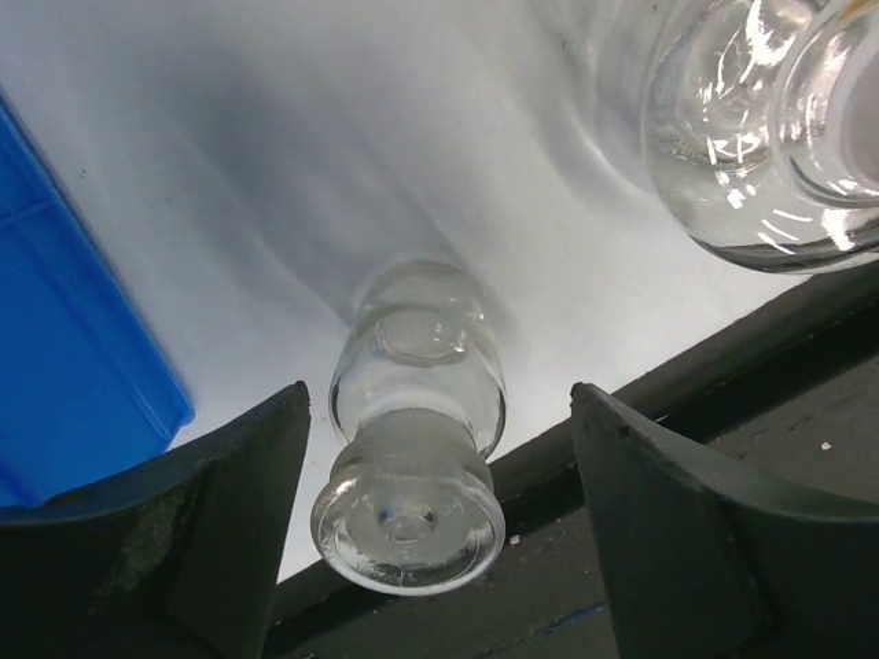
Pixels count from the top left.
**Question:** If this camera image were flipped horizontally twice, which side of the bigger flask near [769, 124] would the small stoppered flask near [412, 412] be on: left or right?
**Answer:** left

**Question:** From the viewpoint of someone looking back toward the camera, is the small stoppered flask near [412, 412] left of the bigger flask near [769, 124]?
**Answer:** no

